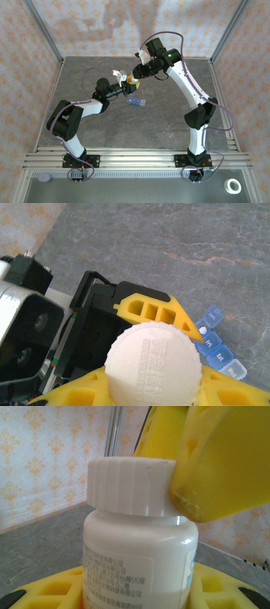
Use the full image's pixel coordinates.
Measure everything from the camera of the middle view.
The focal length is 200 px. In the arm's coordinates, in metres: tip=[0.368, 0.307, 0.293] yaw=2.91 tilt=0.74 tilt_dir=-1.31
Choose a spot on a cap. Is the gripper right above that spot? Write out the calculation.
Cap: pixel (153, 372)
Where the gripper would land: (157, 378)
Error right in the picture ≈ 0.005 m, after correcting for the viewing angle (in raw pixels, the point is left of the landing spot)
Error up in the picture ≈ 0.005 m
Picture right, in the arm's axes = (cos(yaw), sin(yaw)) = (cos(2.91), sin(2.91)) = (-0.973, 0.230)
Picture up, in the arm's axes = (-sin(yaw), cos(yaw)) = (-0.230, -0.973)
Move = error right * picture right + error up * picture up = 0.005 * (-0.973, 0.230) + 0.005 * (-0.230, -0.973) = (-0.006, -0.004) m
New position = tip + move = (0.368, 0.307) + (-0.006, -0.004) = (0.362, 0.303) m
Length of the move = sqrt((-0.006)^2 + (-0.004)^2) = 0.007 m
Lined up (within 0.02 m)? 0.007 < 0.02, so yes
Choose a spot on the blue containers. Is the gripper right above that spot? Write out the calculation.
Blue containers: pixel (218, 348)
Where the gripper would land: (157, 378)
Error right in the picture ≈ 0.002 m
Error up in the picture ≈ 0.007 m
Picture right, in the arm's axes = (cos(yaw), sin(yaw)) = (cos(2.91), sin(2.91)) = (-0.973, 0.230)
Picture up, in the arm's axes = (-sin(yaw), cos(yaw)) = (-0.230, -0.973)
Move = error right * picture right + error up * picture up = 0.002 * (-0.973, 0.230) + 0.007 * (-0.230, -0.973) = (-0.004, -0.006) m
New position = tip + move = (0.368, 0.307) + (-0.004, -0.006) = (0.364, 0.301) m
Length of the move = sqrt((-0.004)^2 + (-0.006)^2) = 0.007 m
Lined up (within 0.02 m)? 0.007 < 0.02, so yes
